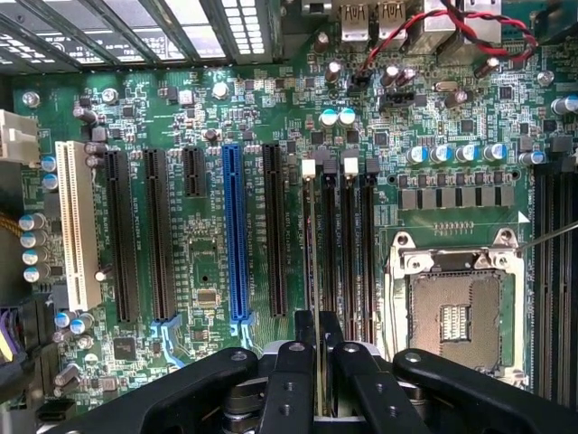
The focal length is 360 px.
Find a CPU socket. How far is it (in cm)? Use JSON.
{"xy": [456, 317], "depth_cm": 19.4}
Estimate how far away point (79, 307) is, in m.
0.180
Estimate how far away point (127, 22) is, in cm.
14.0
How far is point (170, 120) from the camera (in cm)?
18.8
